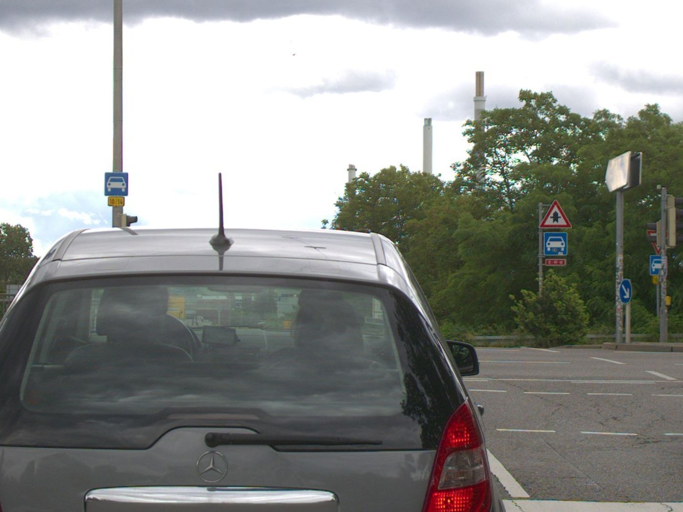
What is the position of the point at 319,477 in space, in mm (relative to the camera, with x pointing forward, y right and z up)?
(4411, -58, -582)

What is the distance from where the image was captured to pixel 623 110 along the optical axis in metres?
59.6

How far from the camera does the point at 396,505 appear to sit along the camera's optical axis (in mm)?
4397

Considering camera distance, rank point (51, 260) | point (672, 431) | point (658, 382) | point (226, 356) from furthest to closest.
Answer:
point (658, 382) → point (672, 431) → point (226, 356) → point (51, 260)

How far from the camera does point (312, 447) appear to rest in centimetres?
443

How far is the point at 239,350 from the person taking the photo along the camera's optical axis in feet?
22.1

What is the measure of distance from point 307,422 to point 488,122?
233ft

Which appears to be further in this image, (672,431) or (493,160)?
(493,160)

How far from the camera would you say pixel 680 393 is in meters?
18.5

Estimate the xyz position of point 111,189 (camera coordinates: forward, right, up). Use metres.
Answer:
(41.68, -5.75, 1.66)

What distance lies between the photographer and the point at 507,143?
7094 centimetres

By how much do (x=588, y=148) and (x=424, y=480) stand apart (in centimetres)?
6629

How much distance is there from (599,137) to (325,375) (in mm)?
68075

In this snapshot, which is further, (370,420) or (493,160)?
(493,160)

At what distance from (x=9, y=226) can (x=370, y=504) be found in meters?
1.24

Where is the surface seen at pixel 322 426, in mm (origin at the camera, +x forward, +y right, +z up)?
(4467, -52, -453)

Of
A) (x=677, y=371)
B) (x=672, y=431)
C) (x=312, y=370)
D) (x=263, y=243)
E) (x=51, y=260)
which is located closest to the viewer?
(x=312, y=370)

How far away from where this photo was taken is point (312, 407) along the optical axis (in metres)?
4.52

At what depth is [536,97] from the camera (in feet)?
243

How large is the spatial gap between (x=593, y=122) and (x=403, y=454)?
68917 mm

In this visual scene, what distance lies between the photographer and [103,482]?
4383 millimetres

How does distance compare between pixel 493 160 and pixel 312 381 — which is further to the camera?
pixel 493 160

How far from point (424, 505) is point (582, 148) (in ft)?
217
